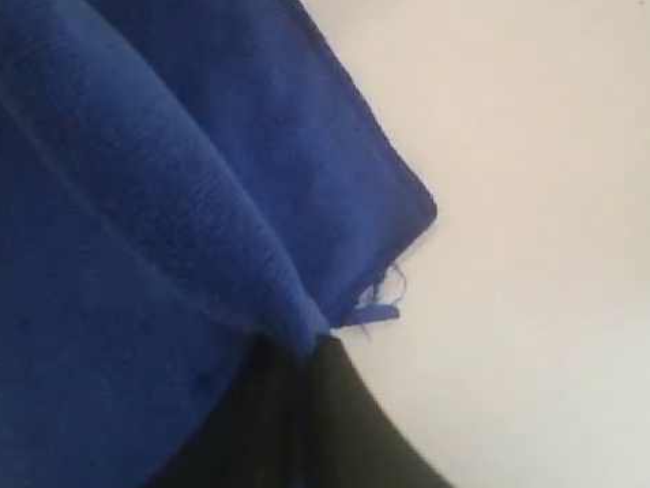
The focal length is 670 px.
Please compute the straight-line distance between the point at (409, 169) and the point at (489, 286). In mm, please.
The 3D distance between the point at (409, 169) and the point at (489, 286) comes to 57 millimeters.
Depth difference? the point at (620, 116) vs. the point at (345, 68). In mm, please.
The distance from the camera to the point at (620, 116) exceeds that to the point at (345, 68) by 57 millimeters.
which is nearer, the point at (409, 169) or the point at (241, 394)
Of the point at (409, 169) and the point at (241, 394), nearest the camera position is the point at (241, 394).
How far does the point at (489, 286) lie from the point of view of this shot? In mm, please.
The point at (489, 286) has a depth from the camera of 267 millimeters.
What's the depth to the point at (532, 149)? In mm, please.
Seen from the camera, the point at (532, 149) lies at a depth of 280 millimeters.
